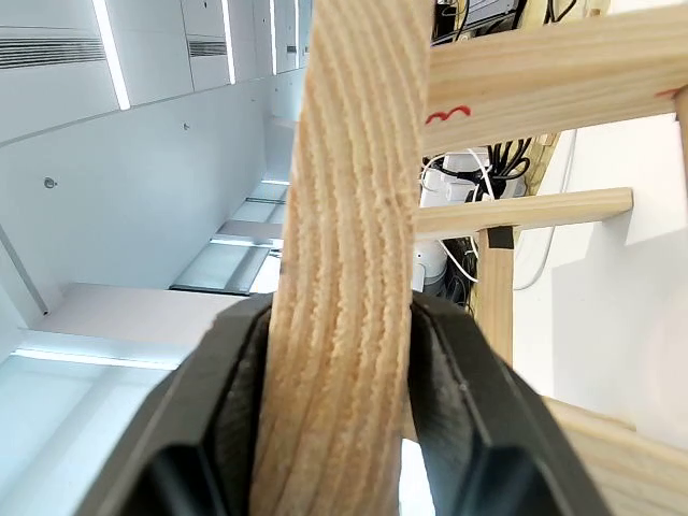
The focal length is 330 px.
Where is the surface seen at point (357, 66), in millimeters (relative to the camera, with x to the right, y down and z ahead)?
(3, -50, 78)

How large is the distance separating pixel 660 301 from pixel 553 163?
20.7cm

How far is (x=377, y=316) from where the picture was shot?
0.068 m

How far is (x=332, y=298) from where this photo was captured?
6.9 cm

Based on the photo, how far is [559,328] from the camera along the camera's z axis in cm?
33.6

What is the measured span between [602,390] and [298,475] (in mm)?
314

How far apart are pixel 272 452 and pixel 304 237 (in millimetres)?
44

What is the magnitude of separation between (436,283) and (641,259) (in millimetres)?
428

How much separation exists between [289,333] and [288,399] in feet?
0.043

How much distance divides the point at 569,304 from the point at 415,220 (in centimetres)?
32.8

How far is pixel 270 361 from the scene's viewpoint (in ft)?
0.221

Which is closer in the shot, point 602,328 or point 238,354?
point 238,354

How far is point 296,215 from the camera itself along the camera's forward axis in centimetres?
7.4

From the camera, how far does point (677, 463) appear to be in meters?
0.134

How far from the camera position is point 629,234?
0.847 ft

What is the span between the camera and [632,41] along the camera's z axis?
0.097 metres

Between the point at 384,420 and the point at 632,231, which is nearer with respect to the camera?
the point at 384,420

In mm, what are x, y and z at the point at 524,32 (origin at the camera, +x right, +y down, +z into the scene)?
(57, -76, 102)

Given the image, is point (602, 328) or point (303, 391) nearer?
point (303, 391)

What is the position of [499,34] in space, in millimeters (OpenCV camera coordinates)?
(49, -77, 103)

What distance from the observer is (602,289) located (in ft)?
0.924
